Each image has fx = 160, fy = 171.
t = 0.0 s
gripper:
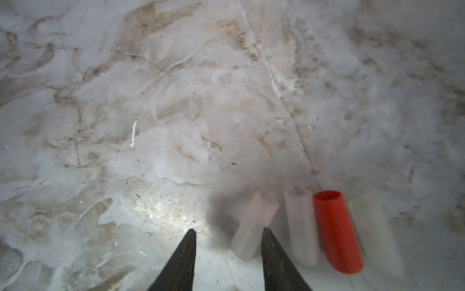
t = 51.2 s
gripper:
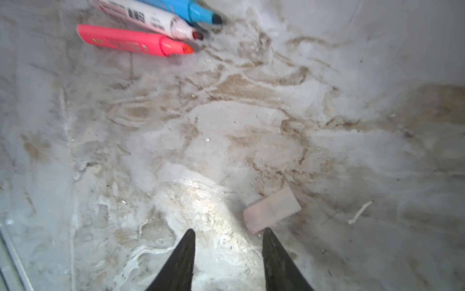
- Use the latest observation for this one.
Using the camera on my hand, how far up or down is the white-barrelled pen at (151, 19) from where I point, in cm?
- up 11.3 centimetres
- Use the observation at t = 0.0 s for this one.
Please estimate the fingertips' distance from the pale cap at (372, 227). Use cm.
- about 8.3 centimetres
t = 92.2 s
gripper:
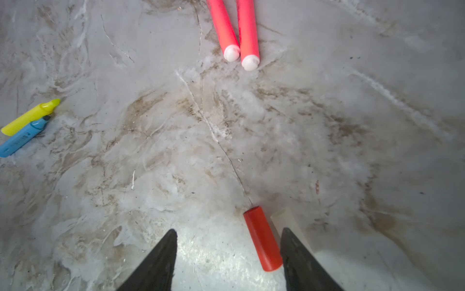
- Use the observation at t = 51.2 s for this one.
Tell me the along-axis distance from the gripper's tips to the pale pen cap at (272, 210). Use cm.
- about 2.1 centimetres
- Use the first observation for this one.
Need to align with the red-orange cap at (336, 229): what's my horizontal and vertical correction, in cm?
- right 5.7 centimetres, up 1.0 centimetres
